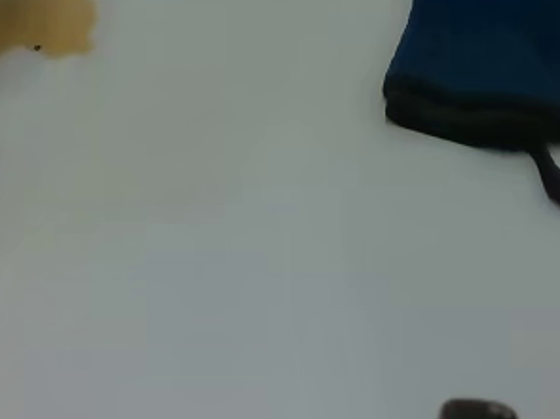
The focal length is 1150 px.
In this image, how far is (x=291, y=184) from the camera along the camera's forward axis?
1.760 ft

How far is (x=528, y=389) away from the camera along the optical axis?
1.579 feet

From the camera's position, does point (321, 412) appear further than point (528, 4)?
No

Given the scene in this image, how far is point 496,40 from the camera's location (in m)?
0.551

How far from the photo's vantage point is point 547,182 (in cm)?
52.6

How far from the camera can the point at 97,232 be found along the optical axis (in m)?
0.529

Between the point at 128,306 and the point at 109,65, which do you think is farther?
the point at 109,65

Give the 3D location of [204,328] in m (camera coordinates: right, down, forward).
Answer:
(-0.033, 0.052, 0.502)

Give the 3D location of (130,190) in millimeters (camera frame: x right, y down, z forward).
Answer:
(-70, -9, 539)

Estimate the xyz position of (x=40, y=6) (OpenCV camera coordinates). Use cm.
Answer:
(-12.5, -10.6, 59.9)

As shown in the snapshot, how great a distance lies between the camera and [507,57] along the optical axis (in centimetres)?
54.4

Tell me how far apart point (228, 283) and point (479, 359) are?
0.113 metres

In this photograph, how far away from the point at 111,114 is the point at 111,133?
0.038 feet

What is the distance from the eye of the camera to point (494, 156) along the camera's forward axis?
21.24 inches

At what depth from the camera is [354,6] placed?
0.591m

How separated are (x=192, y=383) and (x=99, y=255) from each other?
0.077 meters

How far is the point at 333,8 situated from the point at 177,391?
0.219 meters

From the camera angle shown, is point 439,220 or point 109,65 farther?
point 109,65

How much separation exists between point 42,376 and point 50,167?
106 mm

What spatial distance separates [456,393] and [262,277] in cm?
9.7

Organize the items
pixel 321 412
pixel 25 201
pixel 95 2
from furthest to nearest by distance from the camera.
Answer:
pixel 95 2
pixel 25 201
pixel 321 412

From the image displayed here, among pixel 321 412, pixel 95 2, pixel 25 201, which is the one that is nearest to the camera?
pixel 321 412

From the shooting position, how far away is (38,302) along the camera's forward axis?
51.2cm
